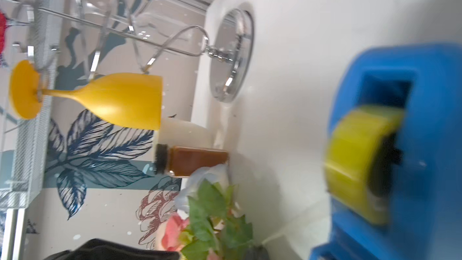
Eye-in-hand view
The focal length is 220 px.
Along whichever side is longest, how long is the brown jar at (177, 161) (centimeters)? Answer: Looks like 8.7 centimetres.
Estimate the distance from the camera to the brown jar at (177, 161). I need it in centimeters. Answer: About 31.6 centimetres.
